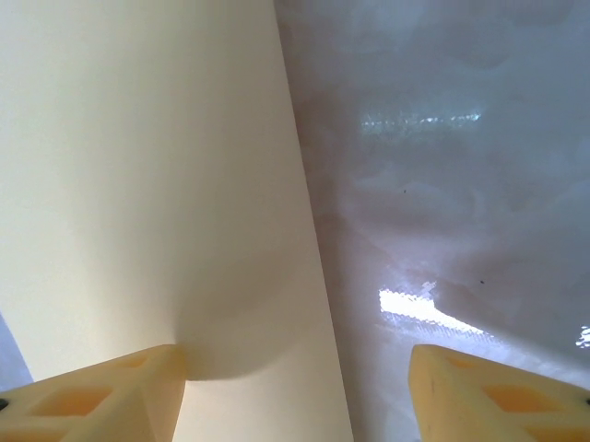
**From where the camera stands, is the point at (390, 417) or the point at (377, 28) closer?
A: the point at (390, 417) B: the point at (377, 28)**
B

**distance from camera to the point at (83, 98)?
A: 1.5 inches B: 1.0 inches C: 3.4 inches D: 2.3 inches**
C

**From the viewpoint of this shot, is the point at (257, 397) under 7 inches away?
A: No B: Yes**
B

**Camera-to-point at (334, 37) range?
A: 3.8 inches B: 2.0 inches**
A

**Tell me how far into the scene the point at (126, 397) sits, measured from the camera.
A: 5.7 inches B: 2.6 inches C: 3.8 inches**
B

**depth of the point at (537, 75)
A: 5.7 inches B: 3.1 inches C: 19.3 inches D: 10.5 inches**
B

